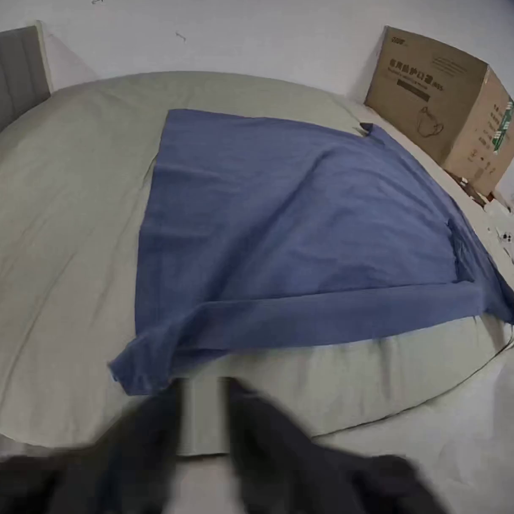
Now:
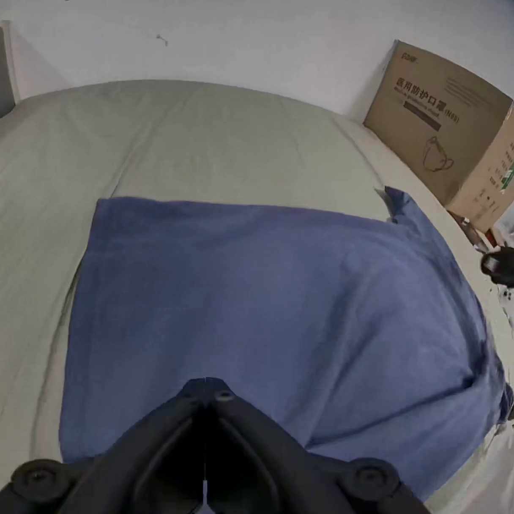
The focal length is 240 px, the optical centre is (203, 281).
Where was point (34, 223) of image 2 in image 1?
[108, 147]
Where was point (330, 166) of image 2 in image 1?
[328, 124]
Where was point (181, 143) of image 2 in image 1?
[210, 107]
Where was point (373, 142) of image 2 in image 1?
[370, 115]
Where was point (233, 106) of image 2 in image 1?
[246, 87]
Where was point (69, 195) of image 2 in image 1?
[132, 133]
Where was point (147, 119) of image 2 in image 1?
[179, 95]
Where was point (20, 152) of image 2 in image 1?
[76, 117]
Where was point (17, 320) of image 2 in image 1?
[103, 191]
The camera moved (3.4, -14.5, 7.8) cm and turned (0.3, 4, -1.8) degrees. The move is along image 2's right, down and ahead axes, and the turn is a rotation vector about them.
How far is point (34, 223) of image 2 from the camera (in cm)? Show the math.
Match in image 1: (108, 147)
Lens distortion: too large to triangulate
Depth ≈ 23.3 cm
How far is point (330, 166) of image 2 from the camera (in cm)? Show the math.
Match in image 1: (328, 124)
Lens distortion: too large to triangulate
Depth ≈ 39.9 cm
